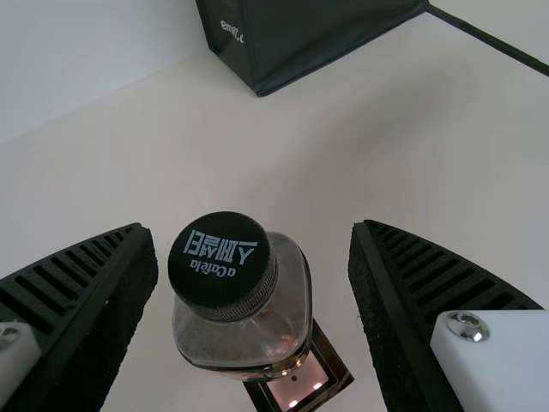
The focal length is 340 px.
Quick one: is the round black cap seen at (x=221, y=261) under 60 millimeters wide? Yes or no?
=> Yes.
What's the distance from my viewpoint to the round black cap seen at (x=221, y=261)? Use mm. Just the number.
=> 121
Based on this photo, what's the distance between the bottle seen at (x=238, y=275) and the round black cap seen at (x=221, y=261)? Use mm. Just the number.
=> 8
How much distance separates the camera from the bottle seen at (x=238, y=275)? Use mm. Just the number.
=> 119
